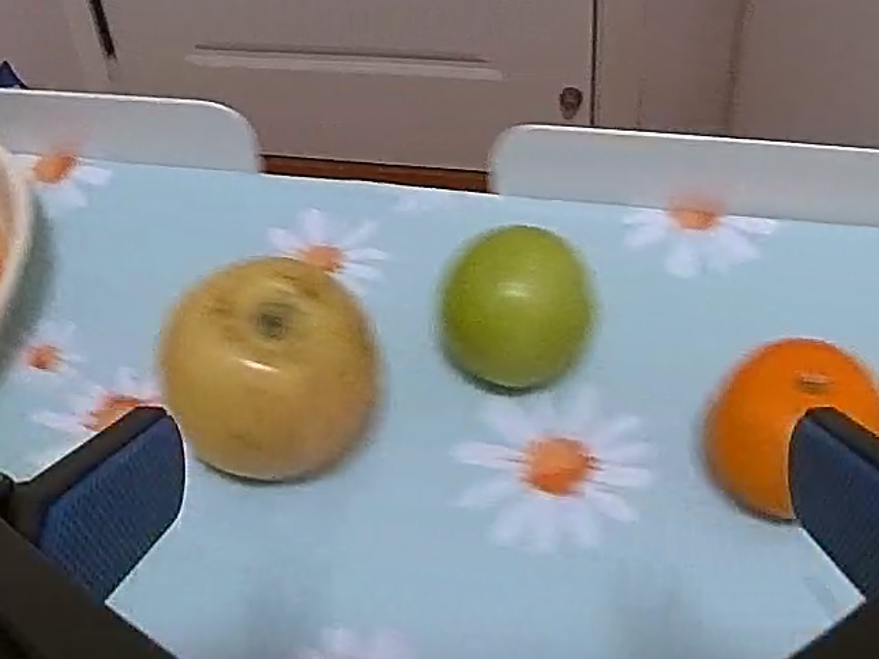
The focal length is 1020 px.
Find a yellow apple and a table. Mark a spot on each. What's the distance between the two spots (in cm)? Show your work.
Yellow apple: pixel (271, 365), depth ≈ 29.4 cm
Table: pixel (603, 569), depth ≈ 29.4 cm
Difference across the image ≈ 11.8 cm
Depth difference = 29.4 - 29.4 = 0.0 cm
Straight-line distance = sqrt(difference across the image^2 + depth difference^2) = sqrt(11.8^2 + 0.0^2) = 11.8 cm
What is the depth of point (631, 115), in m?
1.46
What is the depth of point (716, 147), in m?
0.39
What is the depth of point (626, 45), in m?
1.38
